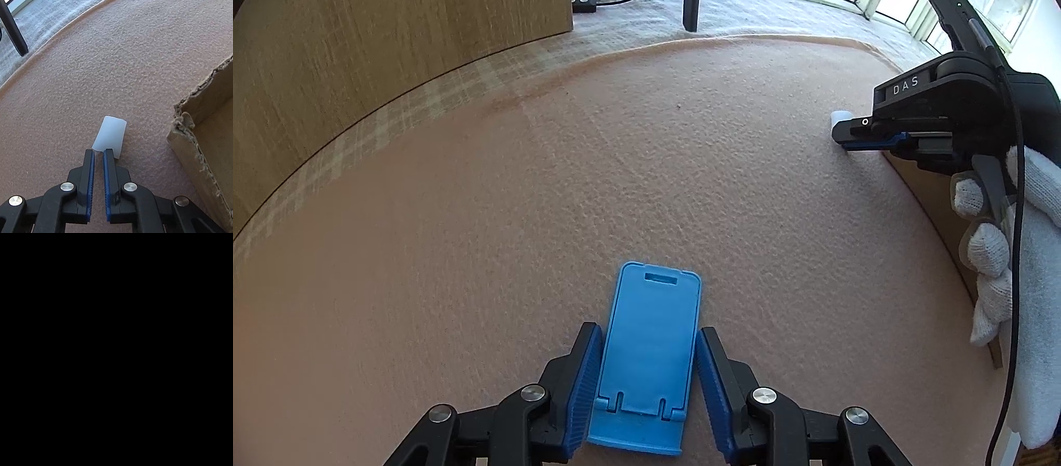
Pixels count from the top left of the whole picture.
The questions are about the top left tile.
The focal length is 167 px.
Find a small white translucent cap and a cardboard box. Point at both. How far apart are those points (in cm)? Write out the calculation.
Small white translucent cap: at (110, 135), depth ≈ 12.3 cm
Cardboard box: at (200, 164), depth ≈ 4.9 cm
Offset across the image ≈ 2.7 cm
Depth offset = 12.3 - 4.9 = 7.4 cm
Straight-line distance = √(offset across the image² + depth offset²) = √(2.7² + 7.4²) = 7.9 cm
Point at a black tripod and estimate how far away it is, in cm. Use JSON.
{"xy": [0, 2], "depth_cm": 15.8}
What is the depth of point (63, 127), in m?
0.15
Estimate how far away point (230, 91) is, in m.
0.09
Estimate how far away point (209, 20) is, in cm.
13.1
